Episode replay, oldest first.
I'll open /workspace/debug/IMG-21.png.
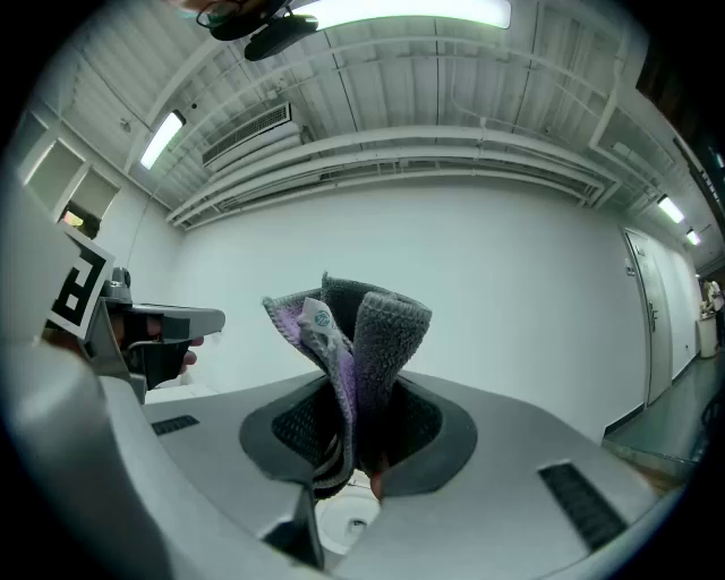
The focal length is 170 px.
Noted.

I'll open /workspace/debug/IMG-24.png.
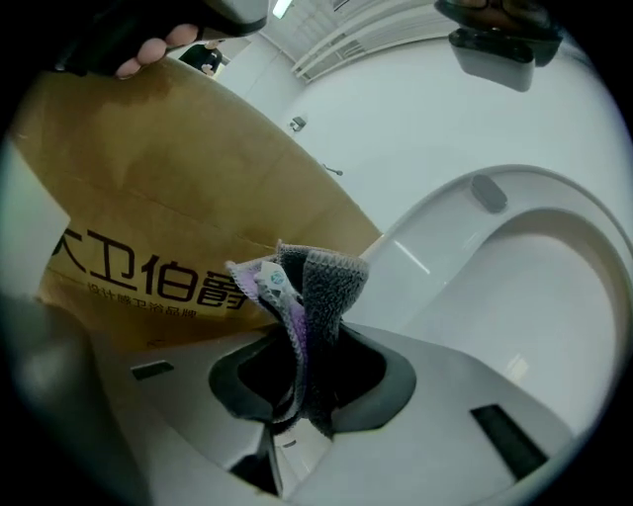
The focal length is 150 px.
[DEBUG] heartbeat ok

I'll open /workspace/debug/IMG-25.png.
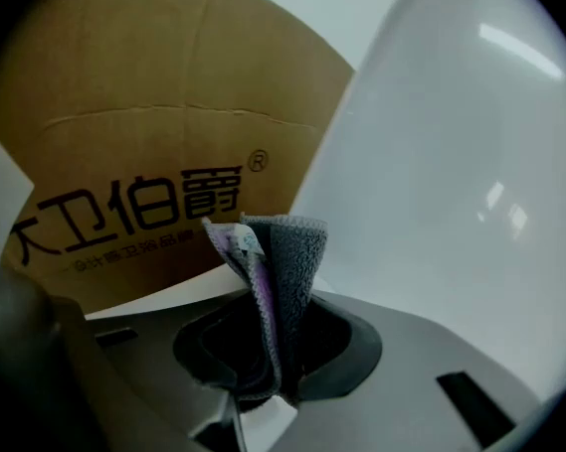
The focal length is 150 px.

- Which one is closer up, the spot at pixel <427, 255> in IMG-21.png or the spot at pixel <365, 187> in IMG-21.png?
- The spot at pixel <427, 255> in IMG-21.png.
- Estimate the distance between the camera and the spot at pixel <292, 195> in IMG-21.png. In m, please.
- 1.60 m.
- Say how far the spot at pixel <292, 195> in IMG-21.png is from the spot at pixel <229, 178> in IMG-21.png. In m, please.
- 0.74 m.
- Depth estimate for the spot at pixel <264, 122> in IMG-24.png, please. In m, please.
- 0.11 m.
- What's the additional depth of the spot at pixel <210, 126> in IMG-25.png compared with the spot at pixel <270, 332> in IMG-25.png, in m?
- 0.05 m.
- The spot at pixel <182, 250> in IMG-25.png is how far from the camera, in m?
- 0.21 m.
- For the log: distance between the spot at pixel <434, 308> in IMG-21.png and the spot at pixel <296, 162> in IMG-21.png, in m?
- 1.74 m.
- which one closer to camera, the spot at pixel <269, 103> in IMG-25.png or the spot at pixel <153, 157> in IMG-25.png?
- The spot at pixel <153, 157> in IMG-25.png.
